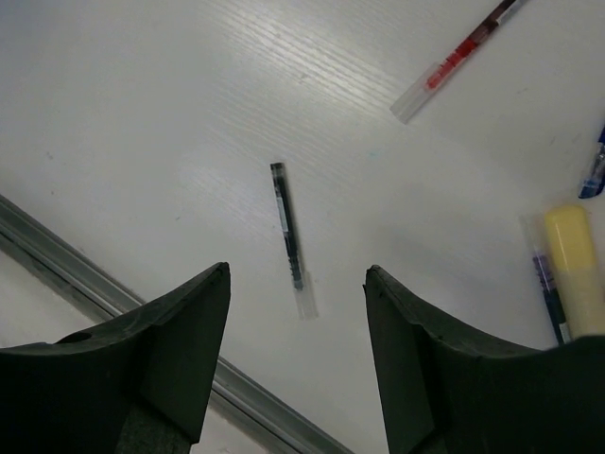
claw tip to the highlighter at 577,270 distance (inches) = 8.2
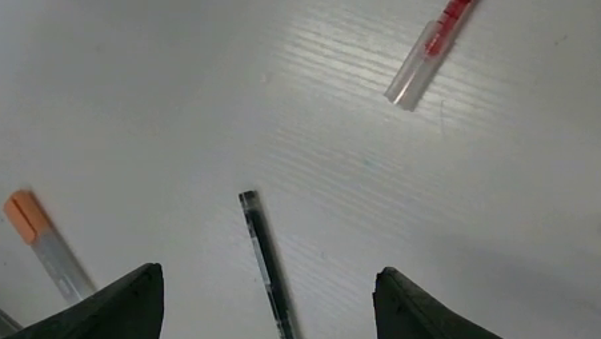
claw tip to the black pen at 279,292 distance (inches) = 6.7
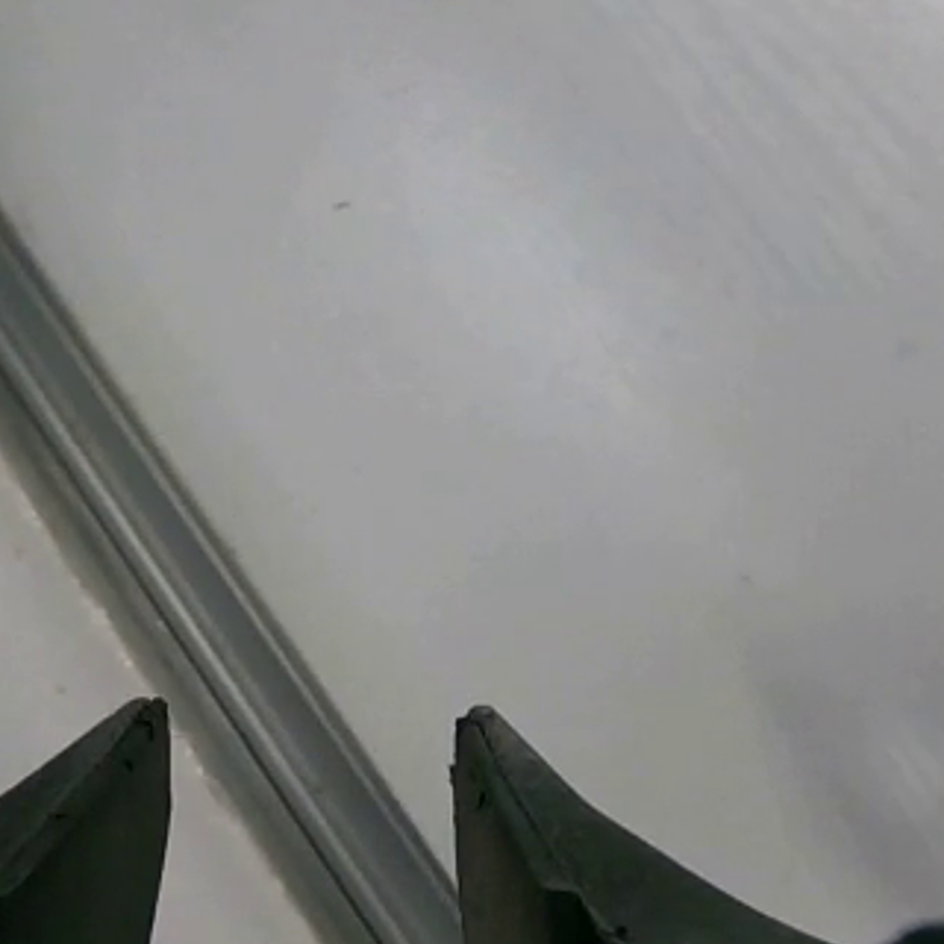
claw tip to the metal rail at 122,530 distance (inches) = 10.7
